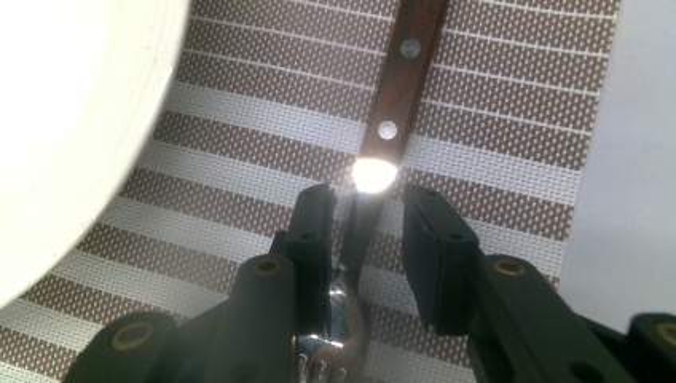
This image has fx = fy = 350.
Question: Quick check: how far is the dark wooden handle at (399, 88) from pixel (101, 168)? (Unit: centimeters) Tell me briefly.
Answer: Straight line: 8.7 cm.

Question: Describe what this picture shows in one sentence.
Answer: A dark gripper reaches over cutlery, including a fork and a piece with a wooden handle, lying on a brown and white striped woven placemat beside a white, round-edged dish.

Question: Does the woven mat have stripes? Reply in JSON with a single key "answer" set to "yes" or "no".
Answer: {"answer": "yes"}

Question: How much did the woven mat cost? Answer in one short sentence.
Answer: I can't tell its price from the photo.

